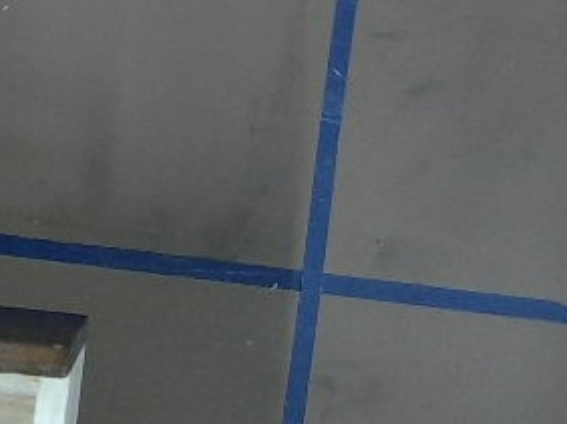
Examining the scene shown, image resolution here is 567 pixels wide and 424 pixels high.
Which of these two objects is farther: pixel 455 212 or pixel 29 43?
pixel 455 212

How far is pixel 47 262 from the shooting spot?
439mm

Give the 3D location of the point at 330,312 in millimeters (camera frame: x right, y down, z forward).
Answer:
(22, 48, 458)

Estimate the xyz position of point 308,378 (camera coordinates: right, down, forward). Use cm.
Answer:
(1.1, 7.9, 46.0)

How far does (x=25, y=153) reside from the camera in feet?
1.419

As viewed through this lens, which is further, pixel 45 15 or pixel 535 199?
pixel 535 199

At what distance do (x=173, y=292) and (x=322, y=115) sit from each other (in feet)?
0.361

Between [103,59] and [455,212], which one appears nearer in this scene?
[103,59]

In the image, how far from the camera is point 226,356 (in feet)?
1.490

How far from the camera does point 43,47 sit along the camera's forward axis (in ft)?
1.405

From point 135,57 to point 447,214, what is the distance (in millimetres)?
165

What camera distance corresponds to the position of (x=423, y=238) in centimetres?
46.0

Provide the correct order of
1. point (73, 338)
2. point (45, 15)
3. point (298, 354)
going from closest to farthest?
point (73, 338) < point (45, 15) < point (298, 354)

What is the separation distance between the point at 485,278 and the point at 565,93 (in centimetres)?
9.5

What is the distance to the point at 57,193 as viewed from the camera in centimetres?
43.6

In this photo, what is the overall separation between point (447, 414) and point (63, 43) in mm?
255

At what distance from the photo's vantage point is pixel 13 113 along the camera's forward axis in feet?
1.410

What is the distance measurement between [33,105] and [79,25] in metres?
0.044

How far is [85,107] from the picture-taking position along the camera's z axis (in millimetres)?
434

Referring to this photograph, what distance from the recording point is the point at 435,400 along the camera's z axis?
1.537 feet

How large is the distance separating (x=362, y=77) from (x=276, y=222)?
80 mm

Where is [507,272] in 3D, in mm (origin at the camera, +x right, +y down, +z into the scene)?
(105, 28, 466)

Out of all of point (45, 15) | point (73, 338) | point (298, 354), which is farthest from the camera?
point (298, 354)
